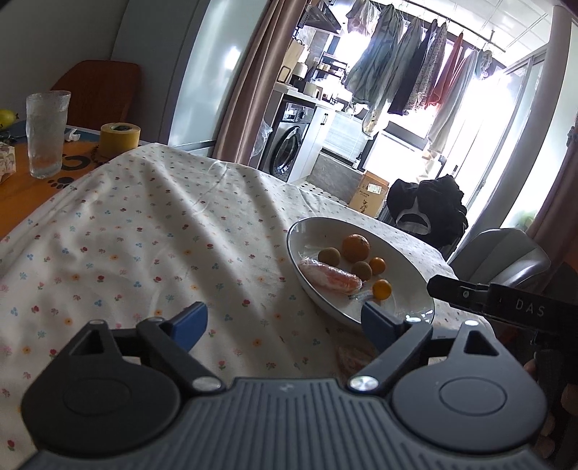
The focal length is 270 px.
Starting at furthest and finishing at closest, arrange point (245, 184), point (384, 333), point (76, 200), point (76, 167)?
point (245, 184)
point (76, 167)
point (76, 200)
point (384, 333)

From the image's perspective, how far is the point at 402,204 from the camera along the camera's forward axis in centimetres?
120.7

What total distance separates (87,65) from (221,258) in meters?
1.155

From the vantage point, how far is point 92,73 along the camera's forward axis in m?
0.714

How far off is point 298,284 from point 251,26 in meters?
1.131

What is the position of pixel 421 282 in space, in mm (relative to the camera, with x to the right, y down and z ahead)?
(188, 56, 332)

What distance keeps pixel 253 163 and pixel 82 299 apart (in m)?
1.531

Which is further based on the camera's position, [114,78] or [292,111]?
[292,111]

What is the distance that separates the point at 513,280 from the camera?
628 mm

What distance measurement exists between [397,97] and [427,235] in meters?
1.230

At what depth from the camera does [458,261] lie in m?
1.043

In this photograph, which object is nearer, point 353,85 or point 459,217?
point 459,217

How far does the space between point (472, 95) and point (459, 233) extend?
140.5 centimetres

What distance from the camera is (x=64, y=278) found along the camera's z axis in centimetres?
17.8

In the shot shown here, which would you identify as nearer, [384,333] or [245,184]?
[384,333]

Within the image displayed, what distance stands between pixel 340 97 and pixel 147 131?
2244 millimetres

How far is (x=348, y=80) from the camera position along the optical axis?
1811mm

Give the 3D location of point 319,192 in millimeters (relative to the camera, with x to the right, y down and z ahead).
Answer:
(371, -509, 2764)

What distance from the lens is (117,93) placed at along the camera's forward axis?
2.442ft

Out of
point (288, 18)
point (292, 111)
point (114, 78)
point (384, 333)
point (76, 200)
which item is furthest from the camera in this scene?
point (292, 111)

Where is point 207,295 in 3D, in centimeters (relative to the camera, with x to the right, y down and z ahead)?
(-7.1, 5.0, 23.8)

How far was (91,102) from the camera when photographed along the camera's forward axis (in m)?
0.726

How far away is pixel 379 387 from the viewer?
5.8cm
